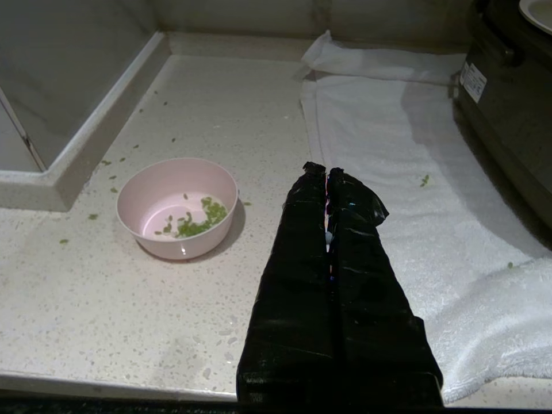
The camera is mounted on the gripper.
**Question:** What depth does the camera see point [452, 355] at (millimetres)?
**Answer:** 301

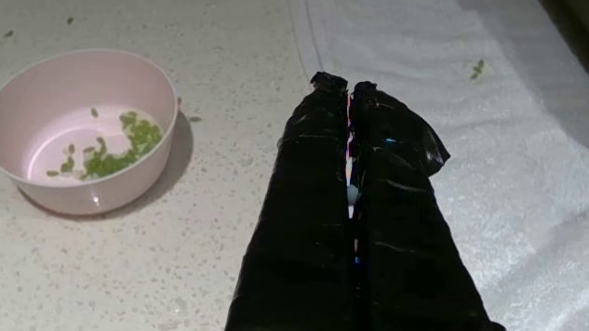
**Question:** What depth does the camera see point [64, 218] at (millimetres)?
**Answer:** 377

